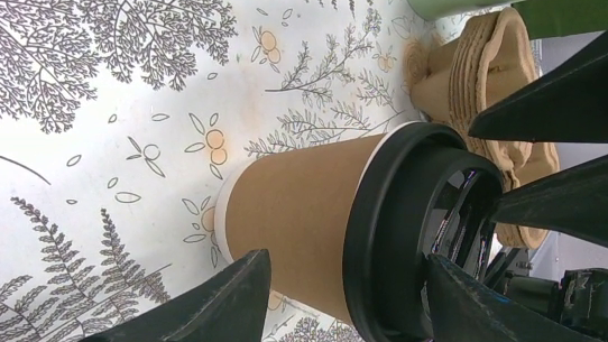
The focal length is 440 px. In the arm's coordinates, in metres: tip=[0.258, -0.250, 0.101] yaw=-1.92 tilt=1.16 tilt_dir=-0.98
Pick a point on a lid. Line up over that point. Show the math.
Lid: at (387, 240)
Spot straight below the gripper: (346, 262)
Error right in the image ≈ 0.000 m
Error up in the image ≈ 0.009 m
Image right, in the arm's axes = (cos(yaw), sin(yaw)) = (cos(-1.92), sin(-1.92)) = (-0.342, -0.940)
Image up, in the arm's axes = (-sin(yaw), cos(yaw)) = (0.940, -0.342)
Move = error right × image right + error up × image up = 0.000 × (-0.342, -0.940) + 0.009 × (0.940, -0.342) = (0.008, -0.003) m
Target = tip + move = (0.258, -0.250) + (0.008, -0.003) = (0.266, -0.253) m
Distance to move = √(0.008² + (-0.003)²) = 0.009 m
Lined up to begin with (within 0.02 m)? 0.009 < 0.02, so yes
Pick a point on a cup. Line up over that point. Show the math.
Cup: at (298, 222)
Spot straight below the gripper: (346, 262)
Error right in the image ≈ -0.003 m
Error up in the image ≈ 0.013 m
Image right, in the arm's axes = (cos(yaw), sin(yaw)) = (cos(-1.92), sin(-1.92)) = (-0.342, -0.940)
Image up, in the arm's axes = (-sin(yaw), cos(yaw)) = (0.940, -0.342)
Move = error right × image right + error up × image up = -0.003 × (-0.342, -0.940) + 0.013 × (0.940, -0.342) = (0.013, -0.002) m
Target = tip + move = (0.258, -0.250) + (0.013, -0.002) = (0.271, -0.252) m
Distance to move = √(0.013² + (-0.002)²) = 0.013 m
Lined up to begin with (within 0.02 m)? 0.013 < 0.02, so yes
